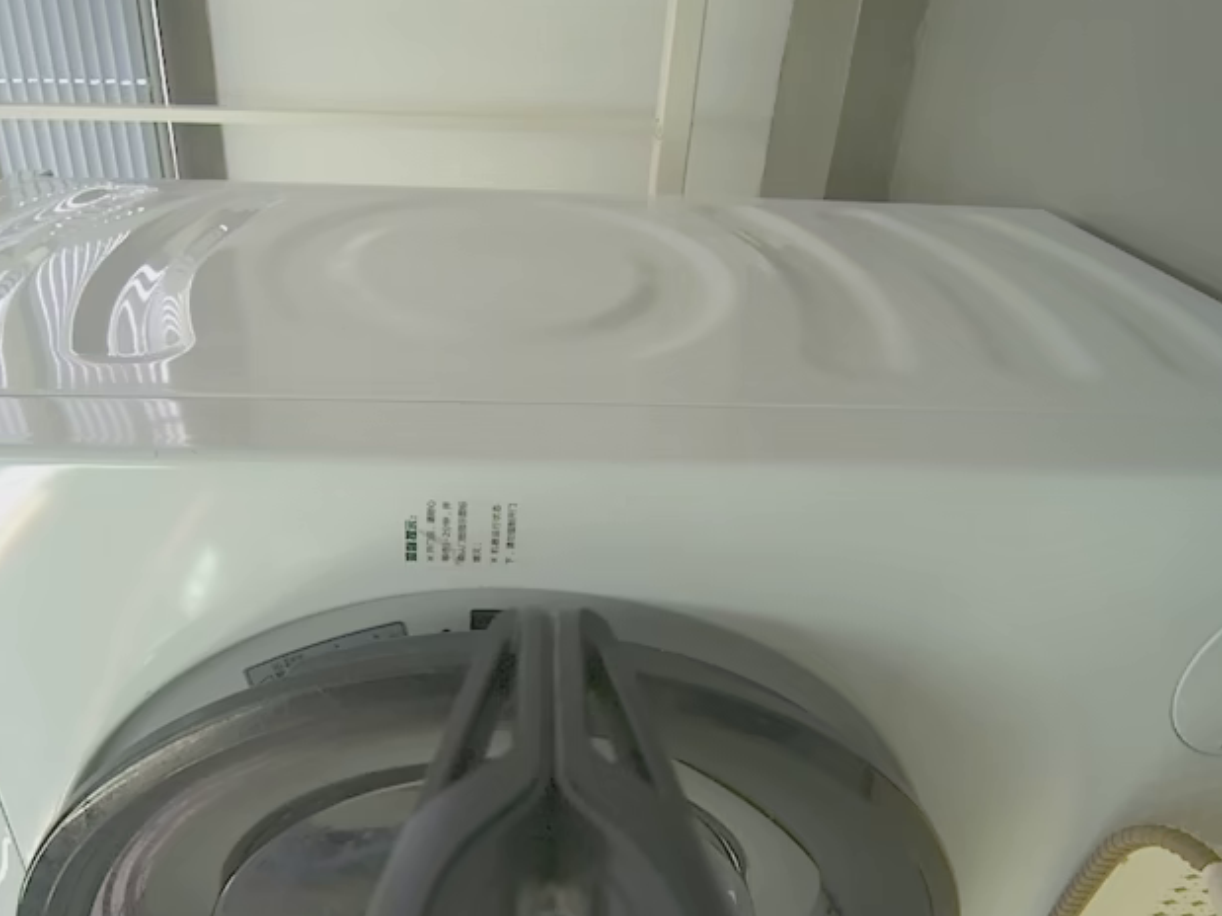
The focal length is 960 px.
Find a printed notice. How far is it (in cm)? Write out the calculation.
Location: (457, 530)
Edge pixels: (403, 530), (518, 533)
Span in the image = √((518 − 403)² + (533 − 530)²) = 115 px
Actual span ≈ 4.5 cm
Distance from the camera = focal length × actual span / span in the image = 960 × 4.5 / 115 = 37.6 cm
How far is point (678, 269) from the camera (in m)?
0.538
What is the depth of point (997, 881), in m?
0.492
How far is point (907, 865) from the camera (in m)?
0.405
